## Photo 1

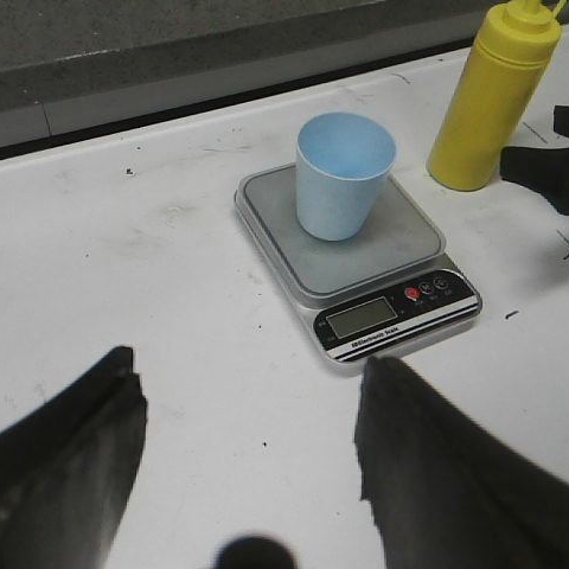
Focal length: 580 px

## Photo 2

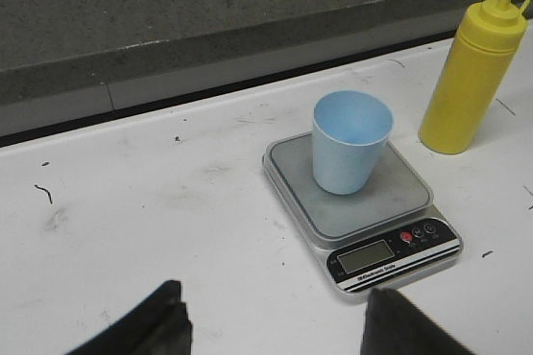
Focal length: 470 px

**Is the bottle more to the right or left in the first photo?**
Right.

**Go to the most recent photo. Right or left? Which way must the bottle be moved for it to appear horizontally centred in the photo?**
Left.

